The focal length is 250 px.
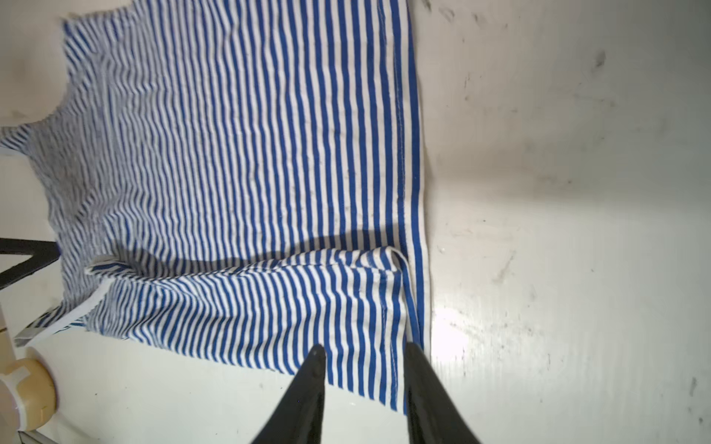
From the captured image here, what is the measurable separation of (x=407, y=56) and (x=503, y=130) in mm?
68

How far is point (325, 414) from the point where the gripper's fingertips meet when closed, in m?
0.16

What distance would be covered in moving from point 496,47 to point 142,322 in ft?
1.27

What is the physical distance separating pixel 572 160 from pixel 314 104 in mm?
156

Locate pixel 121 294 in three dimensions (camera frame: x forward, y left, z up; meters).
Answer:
(0.285, 0.278, -0.084)

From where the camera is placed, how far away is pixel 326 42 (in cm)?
16.3

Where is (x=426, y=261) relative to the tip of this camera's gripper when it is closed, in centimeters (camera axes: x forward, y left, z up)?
(6.8, -4.3, 2.3)

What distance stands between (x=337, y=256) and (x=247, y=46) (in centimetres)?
16.1

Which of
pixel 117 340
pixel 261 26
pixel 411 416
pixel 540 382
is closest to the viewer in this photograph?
pixel 411 416

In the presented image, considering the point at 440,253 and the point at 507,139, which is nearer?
the point at 507,139

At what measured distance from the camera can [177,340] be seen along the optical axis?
24.8 centimetres

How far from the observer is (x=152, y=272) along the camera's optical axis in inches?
10.41

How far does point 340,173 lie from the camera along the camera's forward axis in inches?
6.84

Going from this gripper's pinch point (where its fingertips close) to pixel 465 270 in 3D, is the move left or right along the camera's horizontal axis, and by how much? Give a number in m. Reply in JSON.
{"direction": "right", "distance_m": 0.065}

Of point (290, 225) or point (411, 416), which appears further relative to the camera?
point (290, 225)

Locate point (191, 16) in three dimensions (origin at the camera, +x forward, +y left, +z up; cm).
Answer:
(19.7, 13.7, 14.9)

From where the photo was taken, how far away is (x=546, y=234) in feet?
0.45

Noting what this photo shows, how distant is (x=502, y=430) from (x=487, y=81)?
204mm

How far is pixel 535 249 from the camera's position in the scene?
14.0 centimetres

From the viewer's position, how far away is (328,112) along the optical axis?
0.558 feet

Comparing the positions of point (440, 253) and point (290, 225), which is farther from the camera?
point (290, 225)

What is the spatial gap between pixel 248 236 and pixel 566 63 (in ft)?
0.77

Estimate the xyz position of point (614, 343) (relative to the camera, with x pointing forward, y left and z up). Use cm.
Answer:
(13.4, -13.6, -6.4)

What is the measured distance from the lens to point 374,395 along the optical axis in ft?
0.62

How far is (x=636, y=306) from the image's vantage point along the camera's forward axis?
0.13 m

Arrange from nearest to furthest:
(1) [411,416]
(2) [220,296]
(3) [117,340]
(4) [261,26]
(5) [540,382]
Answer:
1. (1) [411,416]
2. (5) [540,382]
3. (4) [261,26]
4. (2) [220,296]
5. (3) [117,340]

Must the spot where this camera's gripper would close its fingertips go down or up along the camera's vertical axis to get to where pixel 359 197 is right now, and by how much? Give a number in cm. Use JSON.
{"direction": "up", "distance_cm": 6.3}
